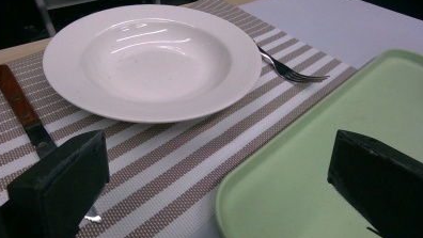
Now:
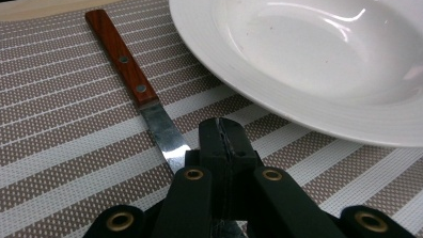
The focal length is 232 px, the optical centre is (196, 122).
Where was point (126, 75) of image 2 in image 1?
[16, 107]
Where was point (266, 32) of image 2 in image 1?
[131, 65]
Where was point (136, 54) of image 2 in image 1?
[30, 93]
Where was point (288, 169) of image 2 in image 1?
[129, 151]
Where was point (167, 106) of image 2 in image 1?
[48, 124]
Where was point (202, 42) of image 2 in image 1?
[62, 78]
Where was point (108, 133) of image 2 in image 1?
[0, 148]
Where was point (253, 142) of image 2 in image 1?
[107, 138]
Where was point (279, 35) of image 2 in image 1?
[140, 66]
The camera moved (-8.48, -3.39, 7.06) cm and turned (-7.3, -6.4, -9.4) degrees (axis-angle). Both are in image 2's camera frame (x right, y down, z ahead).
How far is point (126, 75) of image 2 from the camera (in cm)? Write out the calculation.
Same point in image 1: (16, 107)
Lens distortion: small
Without the rotation = (16, 107) rotated by (7.3, 6.4, 9.4) degrees = (58, 53)
Disparity in x = 58 - 126 = -68 px
Pixels from centre = 58 - 196 = -138 px
Depth = (focal length * move right - pixels from centre * move ahead) / disparity = (232 * (-8.48) - (-138) * 7.06) / (-68) = (-1967.36 - (-974.28)) / (-68) = -993.08 / (-68) = 14.6 cm
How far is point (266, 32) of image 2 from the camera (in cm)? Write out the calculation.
Same point in image 1: (131, 65)
Lens distortion: small
Without the rotation = (131, 65) rotated by (7.3, 6.4, 9.4) degrees = (169, 26)
Disparity in x = 169 - 266 = -97 px
Pixels from centre = 169 - 196 = -27 px
Depth = (focal length * move right - pixels from centre * move ahead) / disparity = (232 * (-8.48) - (-27) * 7.06) / (-97) = (-1967.36 - (-190.62)) / (-97) = -1776.74 / (-97) = 18.3 cm
